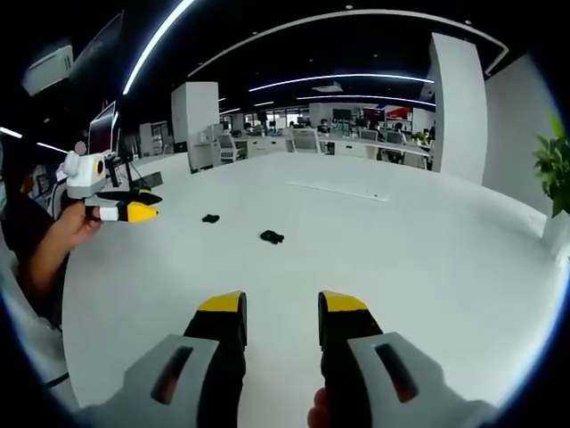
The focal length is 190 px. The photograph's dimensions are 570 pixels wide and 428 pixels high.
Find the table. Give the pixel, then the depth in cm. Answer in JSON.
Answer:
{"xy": [427, 267], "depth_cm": 18.0}

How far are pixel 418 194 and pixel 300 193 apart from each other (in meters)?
0.318

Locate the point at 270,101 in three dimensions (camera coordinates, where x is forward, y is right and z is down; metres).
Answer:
(5.034, -0.446, -3.422)

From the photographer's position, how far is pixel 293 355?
115 millimetres

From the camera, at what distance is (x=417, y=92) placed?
340.4 cm

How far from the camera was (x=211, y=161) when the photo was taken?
14.572 ft

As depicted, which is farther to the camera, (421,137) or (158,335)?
(421,137)

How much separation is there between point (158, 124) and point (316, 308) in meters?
6.413

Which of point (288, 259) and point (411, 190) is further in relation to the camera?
point (411, 190)

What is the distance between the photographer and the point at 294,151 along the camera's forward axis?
2.598 metres

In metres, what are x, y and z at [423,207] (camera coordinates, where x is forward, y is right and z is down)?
(0.338, 0.310, -0.012)

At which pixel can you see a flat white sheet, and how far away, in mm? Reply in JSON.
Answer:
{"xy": [343, 190], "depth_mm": 444}

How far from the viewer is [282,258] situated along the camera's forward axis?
228 mm

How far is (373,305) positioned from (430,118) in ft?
19.686

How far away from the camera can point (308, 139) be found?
2.345 meters

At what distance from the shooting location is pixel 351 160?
805mm

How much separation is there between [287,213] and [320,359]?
0.258 m

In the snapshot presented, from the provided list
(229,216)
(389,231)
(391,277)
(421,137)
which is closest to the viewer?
(391,277)

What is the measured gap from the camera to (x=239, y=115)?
17.181 ft
